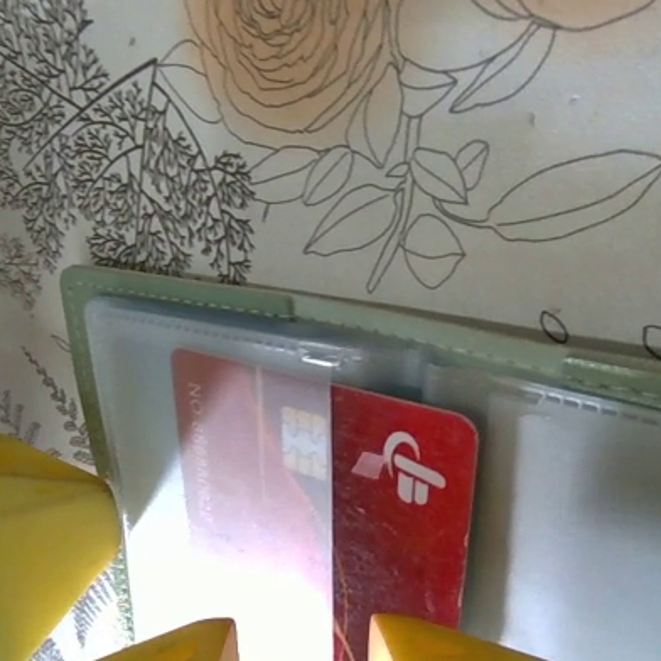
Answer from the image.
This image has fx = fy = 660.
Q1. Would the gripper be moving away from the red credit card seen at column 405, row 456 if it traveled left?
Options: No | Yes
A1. Yes

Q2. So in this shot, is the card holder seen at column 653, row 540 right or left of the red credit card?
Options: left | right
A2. right

